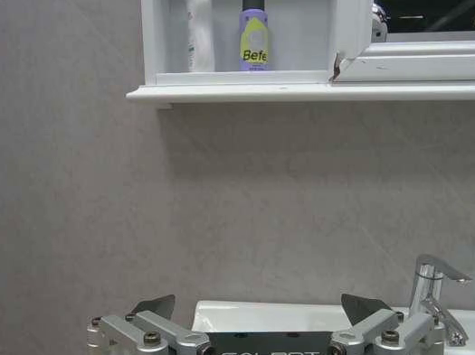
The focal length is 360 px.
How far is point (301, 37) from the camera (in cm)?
58.8
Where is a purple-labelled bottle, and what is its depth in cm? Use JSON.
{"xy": [255, 36], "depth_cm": 51.9}
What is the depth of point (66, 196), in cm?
68.9
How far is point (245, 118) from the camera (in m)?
0.62
